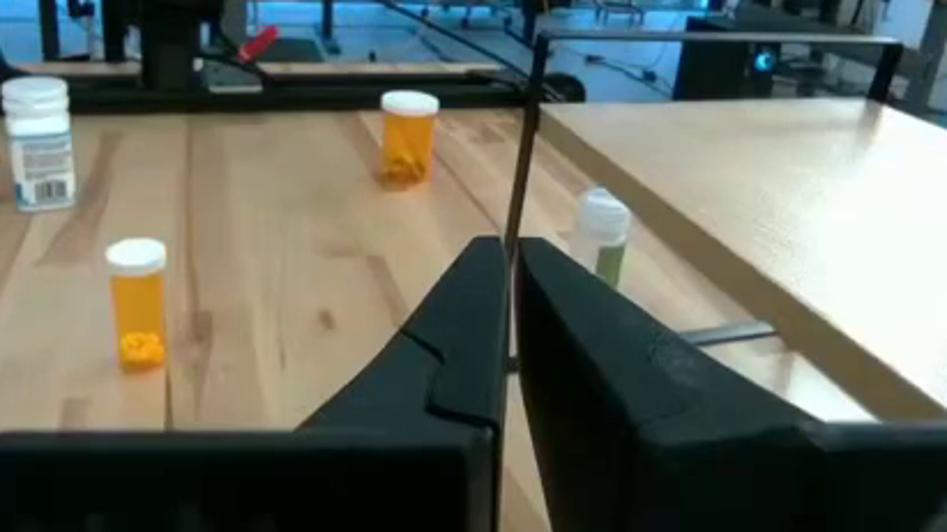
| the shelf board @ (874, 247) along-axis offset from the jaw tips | 10 cm |
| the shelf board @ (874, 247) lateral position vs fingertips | 12 cm to the right |
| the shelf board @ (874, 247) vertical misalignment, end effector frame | 5 cm down |
